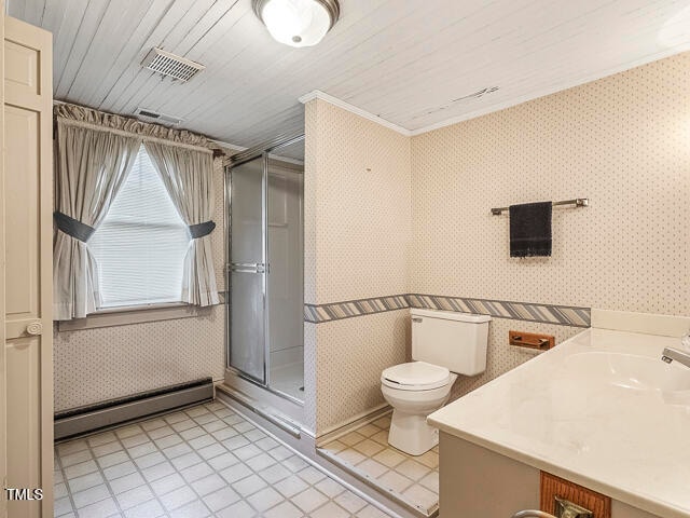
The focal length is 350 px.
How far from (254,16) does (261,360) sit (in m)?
2.33

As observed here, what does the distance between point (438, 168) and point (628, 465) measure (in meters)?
2.27

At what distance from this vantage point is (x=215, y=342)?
3.13 m

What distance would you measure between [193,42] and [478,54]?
4.62ft

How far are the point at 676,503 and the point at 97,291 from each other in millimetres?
2993

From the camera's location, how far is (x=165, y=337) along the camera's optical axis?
2.83 metres

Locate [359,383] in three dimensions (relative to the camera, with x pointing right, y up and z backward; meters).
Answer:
(0.10, -0.87, -2.43)

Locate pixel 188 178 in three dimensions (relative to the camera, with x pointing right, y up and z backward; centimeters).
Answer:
(-129, 66, -288)

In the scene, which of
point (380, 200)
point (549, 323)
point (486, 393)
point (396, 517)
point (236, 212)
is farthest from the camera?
point (236, 212)

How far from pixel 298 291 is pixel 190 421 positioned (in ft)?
4.68

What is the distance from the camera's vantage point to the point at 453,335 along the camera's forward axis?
7.68ft

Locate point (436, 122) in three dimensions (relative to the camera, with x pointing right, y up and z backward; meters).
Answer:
(0.69, 1.04, -2.64)

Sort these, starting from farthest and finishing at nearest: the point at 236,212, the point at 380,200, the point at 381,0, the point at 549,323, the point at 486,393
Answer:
the point at 236,212 → the point at 380,200 → the point at 549,323 → the point at 381,0 → the point at 486,393

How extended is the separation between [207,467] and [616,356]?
7.17 feet

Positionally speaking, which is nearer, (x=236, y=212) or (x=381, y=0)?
(x=381, y=0)

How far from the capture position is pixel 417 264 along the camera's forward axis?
2.80 m

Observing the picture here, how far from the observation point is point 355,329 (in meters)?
2.41

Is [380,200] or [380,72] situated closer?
[380,72]

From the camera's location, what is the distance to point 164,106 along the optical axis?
241 centimetres

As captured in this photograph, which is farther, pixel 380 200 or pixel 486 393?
pixel 380 200

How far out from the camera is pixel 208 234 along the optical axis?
298 cm

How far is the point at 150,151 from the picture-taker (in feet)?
8.87

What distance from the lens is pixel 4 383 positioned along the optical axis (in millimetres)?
962
